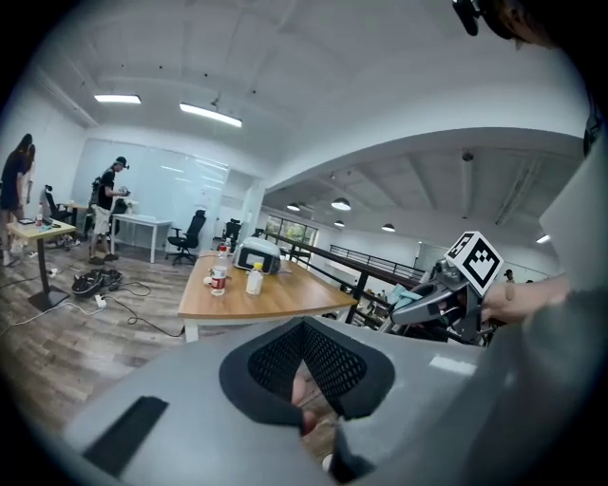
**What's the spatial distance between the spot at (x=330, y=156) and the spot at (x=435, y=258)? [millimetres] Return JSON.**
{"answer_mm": 6142}

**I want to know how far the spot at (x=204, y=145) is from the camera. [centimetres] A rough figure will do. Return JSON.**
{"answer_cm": 276}

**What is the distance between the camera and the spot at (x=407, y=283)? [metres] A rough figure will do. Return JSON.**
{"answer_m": 0.87}

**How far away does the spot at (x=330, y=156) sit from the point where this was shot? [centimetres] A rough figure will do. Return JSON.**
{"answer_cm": 175}

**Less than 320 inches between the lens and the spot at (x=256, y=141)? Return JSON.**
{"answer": true}

